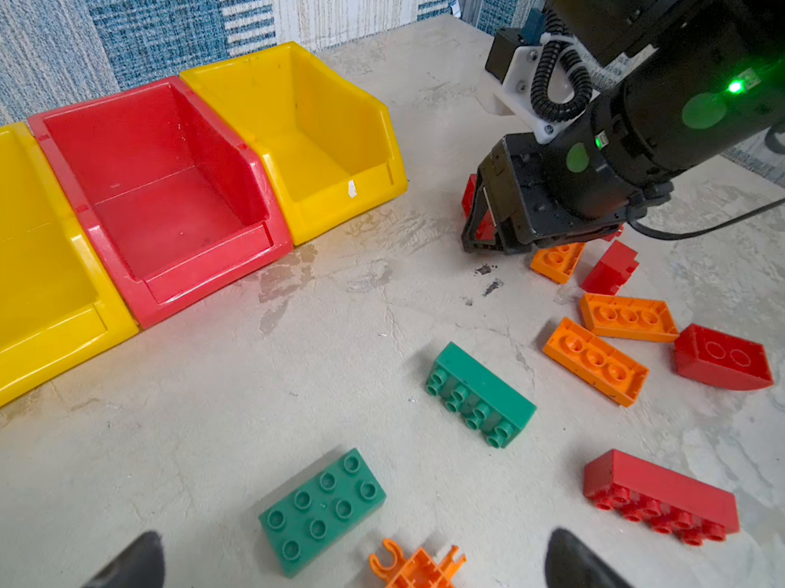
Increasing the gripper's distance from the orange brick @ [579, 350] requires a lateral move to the left.
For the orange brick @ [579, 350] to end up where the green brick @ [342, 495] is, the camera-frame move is 7 in left, 3 in down and 3 in back.
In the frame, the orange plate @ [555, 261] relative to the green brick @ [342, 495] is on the right.
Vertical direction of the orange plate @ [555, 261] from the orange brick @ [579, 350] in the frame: up
